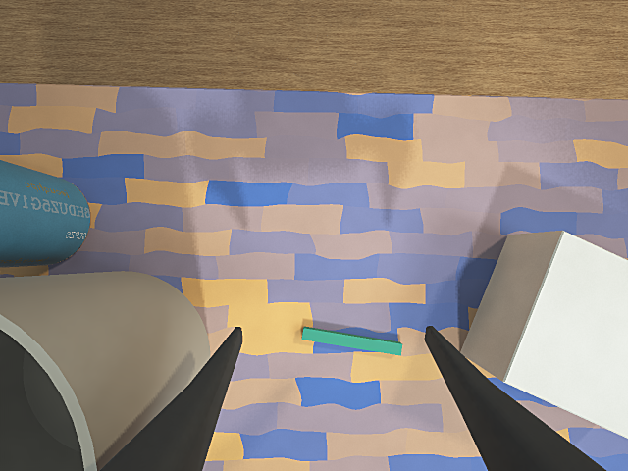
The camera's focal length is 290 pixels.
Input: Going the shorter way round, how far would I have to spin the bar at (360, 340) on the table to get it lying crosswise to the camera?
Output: 10 degrees
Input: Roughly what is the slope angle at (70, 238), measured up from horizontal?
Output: 90 degrees
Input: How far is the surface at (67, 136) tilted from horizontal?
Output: 0 degrees
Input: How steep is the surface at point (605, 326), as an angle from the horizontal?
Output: 0 degrees
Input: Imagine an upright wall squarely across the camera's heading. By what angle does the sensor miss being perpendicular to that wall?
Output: 4 degrees
